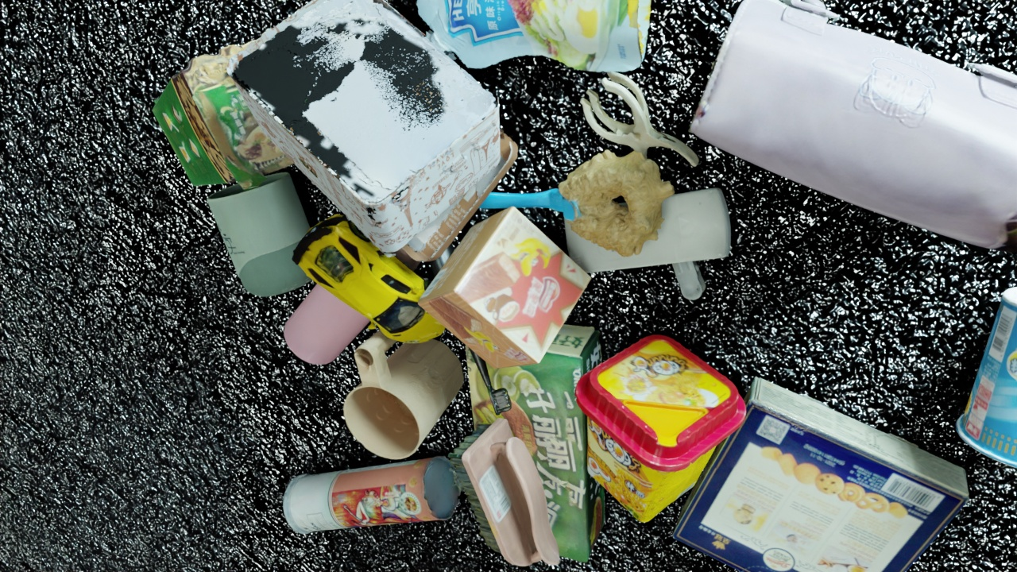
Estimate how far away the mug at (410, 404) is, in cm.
72.4
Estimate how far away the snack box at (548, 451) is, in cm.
71.8
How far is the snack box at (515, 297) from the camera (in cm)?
61.2
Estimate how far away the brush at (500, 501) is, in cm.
67.8
